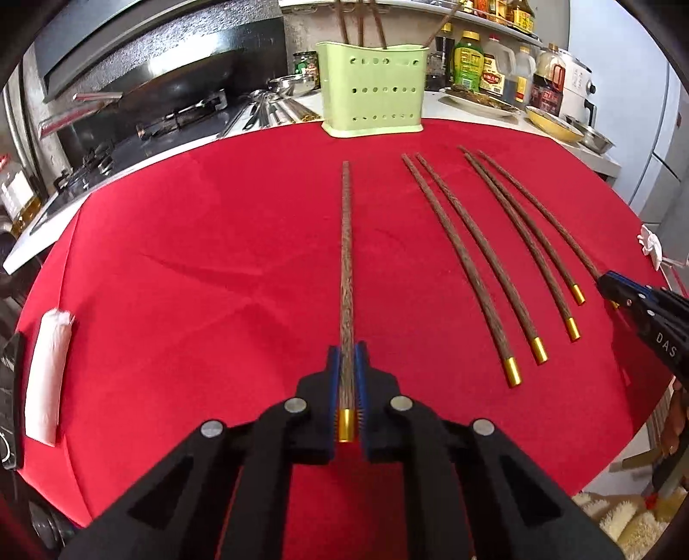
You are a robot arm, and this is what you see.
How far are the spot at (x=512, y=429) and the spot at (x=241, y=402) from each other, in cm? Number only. 14.2
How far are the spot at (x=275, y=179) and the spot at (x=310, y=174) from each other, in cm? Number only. 3.7
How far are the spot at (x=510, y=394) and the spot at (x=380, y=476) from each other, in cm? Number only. 8.0
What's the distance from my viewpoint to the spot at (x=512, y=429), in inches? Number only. 4.1
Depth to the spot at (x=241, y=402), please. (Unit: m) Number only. 0.121
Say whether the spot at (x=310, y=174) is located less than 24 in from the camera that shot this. yes
